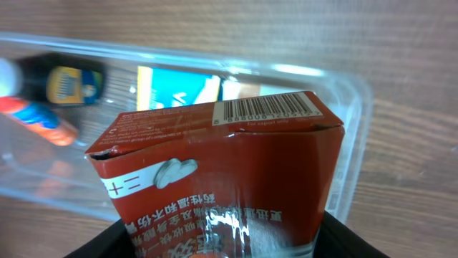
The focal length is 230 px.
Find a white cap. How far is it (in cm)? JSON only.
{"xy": [13, 79], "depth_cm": 18.7}
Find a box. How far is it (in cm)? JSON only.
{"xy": [215, 169], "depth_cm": 6.7}
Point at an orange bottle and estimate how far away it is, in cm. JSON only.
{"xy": [31, 114], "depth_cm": 22.4}
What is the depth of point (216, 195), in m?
0.070
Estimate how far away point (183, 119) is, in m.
0.074
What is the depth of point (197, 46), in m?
0.246
